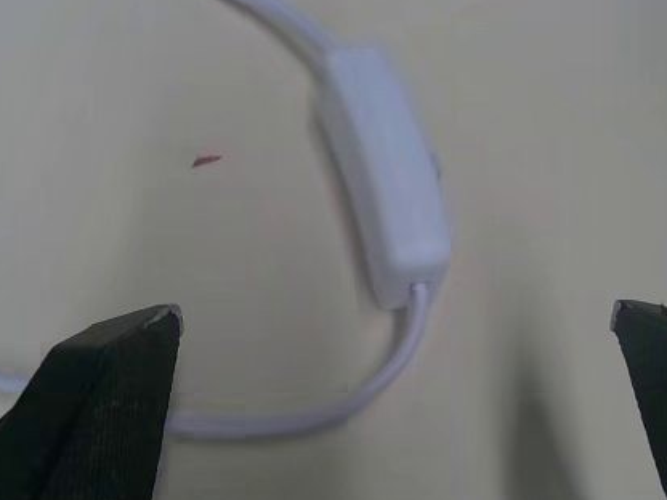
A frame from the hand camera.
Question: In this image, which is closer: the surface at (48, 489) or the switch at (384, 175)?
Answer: the surface at (48, 489)

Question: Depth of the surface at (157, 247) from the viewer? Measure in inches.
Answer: 5.2 in

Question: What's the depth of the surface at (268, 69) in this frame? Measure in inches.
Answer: 6.1 in

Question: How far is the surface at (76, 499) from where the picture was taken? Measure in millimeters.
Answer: 66 mm

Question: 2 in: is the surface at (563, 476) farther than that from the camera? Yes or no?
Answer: yes

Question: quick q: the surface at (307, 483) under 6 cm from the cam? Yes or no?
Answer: no

